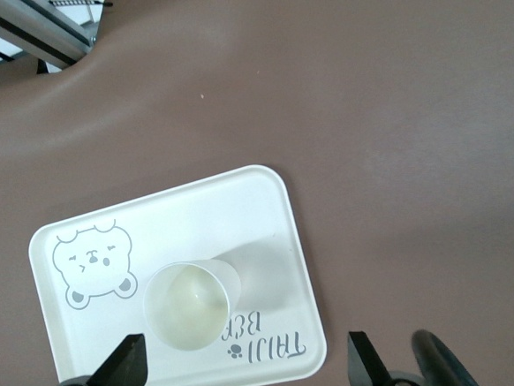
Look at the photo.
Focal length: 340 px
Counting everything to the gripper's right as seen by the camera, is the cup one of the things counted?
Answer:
no
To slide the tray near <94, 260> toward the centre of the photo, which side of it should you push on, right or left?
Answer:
left
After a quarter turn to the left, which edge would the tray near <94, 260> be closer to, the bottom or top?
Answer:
bottom
